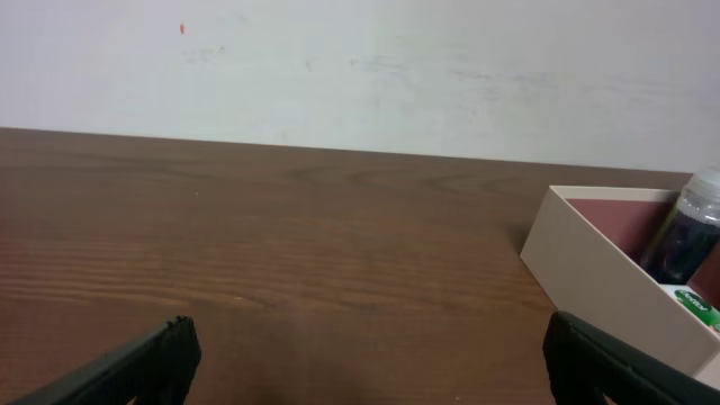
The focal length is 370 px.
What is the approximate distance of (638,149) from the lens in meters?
0.655

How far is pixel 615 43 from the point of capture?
554mm

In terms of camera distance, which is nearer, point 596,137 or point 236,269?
point 236,269

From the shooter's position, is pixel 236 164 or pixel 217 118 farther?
pixel 217 118

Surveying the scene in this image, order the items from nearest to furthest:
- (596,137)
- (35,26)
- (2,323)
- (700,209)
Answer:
(2,323)
(700,209)
(35,26)
(596,137)

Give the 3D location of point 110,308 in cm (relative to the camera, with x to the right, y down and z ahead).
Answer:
(-20.5, 8.6, 29.4)

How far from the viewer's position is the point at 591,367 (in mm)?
70

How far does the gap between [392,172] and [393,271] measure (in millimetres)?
222

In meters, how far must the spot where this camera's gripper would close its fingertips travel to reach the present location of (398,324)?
0.230

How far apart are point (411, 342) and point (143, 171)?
0.412 meters

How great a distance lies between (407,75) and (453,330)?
392mm

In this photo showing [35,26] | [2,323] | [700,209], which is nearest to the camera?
[2,323]

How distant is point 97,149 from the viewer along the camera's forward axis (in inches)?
20.68

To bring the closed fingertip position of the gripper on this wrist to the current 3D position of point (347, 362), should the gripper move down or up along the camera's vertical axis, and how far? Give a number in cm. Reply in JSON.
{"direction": "down", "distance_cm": 8.7}

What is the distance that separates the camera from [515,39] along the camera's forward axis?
1.776 ft

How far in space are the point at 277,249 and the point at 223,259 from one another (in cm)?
5.3

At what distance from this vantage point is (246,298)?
0.318m

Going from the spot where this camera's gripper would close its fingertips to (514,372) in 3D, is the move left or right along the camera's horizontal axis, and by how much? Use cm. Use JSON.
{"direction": "right", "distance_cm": 11.9}

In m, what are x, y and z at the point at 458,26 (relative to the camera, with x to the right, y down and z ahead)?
(0.138, -0.256, 0.527)

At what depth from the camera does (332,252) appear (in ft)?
1.262

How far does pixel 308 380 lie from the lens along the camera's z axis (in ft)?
0.856

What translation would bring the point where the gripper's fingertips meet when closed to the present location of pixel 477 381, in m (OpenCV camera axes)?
(0.087, 0.101, 0.179)

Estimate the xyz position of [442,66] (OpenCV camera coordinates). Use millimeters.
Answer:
(121, -208, 556)

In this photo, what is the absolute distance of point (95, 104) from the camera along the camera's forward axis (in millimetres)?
553

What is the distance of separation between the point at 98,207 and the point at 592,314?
19.95 inches

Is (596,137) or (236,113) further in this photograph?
(596,137)

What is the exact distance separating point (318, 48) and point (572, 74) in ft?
1.310
